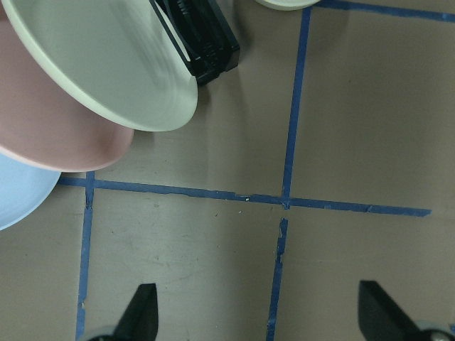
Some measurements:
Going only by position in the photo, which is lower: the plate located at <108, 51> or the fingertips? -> The fingertips
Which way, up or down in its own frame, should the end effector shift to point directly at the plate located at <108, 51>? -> Up
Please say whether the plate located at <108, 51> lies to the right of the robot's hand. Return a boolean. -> False
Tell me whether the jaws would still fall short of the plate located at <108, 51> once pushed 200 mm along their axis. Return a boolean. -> False
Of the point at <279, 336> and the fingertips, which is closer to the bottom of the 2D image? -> The point at <279, 336>
